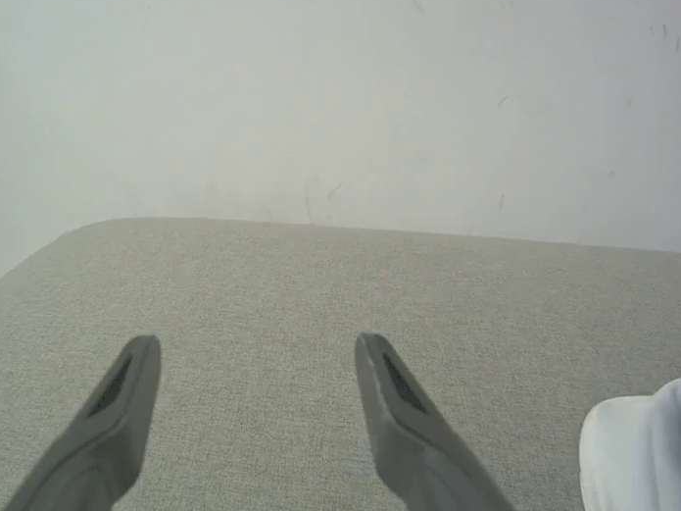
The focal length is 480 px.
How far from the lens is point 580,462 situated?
24.6 cm

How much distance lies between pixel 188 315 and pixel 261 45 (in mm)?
437

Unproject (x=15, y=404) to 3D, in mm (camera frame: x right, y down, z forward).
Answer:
(-201, 91, 264)

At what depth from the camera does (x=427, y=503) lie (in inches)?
2.76

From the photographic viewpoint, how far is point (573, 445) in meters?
0.258

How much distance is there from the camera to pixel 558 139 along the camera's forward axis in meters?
0.669

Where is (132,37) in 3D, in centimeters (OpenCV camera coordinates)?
(-28.4, -29.9, 65.7)

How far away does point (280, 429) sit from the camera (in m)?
0.255

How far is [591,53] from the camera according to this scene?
0.628m

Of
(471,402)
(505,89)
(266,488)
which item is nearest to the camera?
(266,488)

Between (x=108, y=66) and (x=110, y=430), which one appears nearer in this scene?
(x=110, y=430)

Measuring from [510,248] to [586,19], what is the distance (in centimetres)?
31.1

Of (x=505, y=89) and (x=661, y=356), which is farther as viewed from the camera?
(x=505, y=89)

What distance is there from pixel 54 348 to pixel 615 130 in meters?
0.682

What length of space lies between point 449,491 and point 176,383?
24.9 cm

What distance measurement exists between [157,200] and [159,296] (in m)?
0.418

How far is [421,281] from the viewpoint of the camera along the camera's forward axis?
412 mm

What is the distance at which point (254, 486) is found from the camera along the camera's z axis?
0.224 m

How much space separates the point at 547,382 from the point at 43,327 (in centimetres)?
35.7

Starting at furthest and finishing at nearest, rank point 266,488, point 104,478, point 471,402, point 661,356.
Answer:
point 661,356 → point 471,402 → point 266,488 → point 104,478

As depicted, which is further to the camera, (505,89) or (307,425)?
(505,89)

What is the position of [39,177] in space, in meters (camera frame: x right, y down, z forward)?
(-0.494, -0.133, 0.748)

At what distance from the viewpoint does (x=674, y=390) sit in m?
0.260
